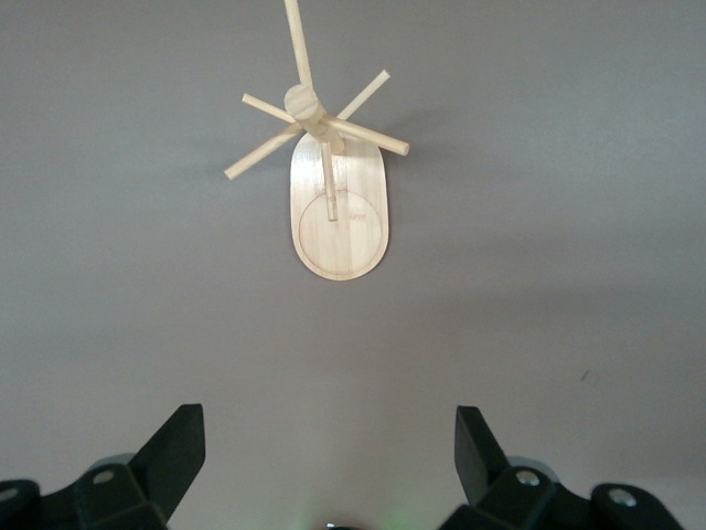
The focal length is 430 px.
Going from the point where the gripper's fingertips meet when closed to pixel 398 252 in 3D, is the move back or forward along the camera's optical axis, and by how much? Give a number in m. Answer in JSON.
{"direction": "forward", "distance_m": 0.451}

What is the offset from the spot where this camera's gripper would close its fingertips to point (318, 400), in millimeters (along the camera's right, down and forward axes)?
(-49, 139, 496)

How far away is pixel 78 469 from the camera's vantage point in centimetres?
70.0

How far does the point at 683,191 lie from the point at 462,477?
24.85 inches

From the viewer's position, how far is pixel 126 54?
23.00 inches

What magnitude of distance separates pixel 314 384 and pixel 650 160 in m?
0.573

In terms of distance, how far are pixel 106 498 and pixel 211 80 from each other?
59.8cm

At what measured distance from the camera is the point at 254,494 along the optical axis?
694mm

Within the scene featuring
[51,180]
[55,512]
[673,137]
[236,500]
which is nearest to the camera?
[55,512]

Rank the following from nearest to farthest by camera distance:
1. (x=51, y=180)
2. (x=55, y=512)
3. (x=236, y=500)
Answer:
(x=55, y=512) < (x=51, y=180) < (x=236, y=500)

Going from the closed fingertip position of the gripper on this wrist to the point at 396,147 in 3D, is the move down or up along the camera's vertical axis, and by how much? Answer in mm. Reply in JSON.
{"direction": "up", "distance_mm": 155}

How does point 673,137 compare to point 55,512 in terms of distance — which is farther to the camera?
point 673,137

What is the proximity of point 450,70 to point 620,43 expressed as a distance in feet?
0.730

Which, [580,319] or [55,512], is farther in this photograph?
[580,319]

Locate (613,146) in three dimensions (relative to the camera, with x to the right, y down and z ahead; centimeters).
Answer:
(35.1, -16.8, 57.7)

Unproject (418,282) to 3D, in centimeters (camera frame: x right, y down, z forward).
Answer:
(9.0, 1.8, 62.1)

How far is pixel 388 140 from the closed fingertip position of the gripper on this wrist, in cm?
22.9

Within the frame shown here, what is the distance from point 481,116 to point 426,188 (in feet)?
0.395

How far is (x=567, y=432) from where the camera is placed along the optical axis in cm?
65.1

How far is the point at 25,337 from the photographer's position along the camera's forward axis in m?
0.662

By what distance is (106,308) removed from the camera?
2.128 feet

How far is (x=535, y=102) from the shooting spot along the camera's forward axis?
57.3cm

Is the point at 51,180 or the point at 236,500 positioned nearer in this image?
the point at 51,180

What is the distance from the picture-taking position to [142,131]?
60.1 cm

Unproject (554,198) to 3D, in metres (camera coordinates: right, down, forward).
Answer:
(0.275, -0.100, 0.593)

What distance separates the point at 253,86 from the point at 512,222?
0.406 metres

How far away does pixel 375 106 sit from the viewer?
22.93 inches
